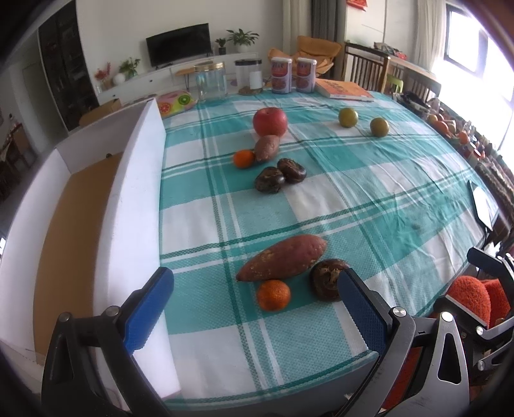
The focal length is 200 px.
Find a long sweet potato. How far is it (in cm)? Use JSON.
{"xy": [293, 255], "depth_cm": 18.5}
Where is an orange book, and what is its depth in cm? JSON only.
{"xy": [343, 90], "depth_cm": 53.5}
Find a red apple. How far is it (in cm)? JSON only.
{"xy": [270, 120], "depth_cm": 33.1}
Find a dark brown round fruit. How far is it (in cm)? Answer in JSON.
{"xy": [323, 275], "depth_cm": 18.1}
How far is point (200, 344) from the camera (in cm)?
16.3
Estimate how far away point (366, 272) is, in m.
0.199
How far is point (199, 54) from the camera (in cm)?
201.6
